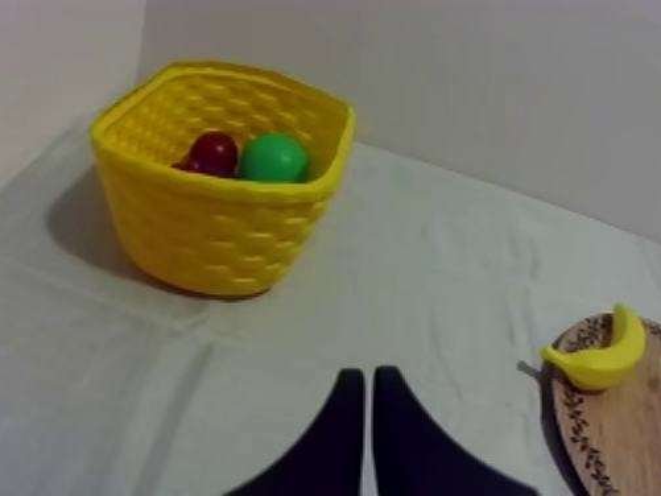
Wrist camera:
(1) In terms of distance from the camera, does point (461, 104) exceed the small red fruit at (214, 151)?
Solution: Yes.
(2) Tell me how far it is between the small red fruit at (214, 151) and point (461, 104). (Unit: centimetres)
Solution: 32.6 cm.
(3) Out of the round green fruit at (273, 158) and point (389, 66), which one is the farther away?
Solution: Point (389, 66).
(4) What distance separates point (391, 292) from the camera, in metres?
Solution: 0.437 m.
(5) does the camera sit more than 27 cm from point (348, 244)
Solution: Yes.
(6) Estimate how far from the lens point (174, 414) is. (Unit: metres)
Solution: 0.299 m.
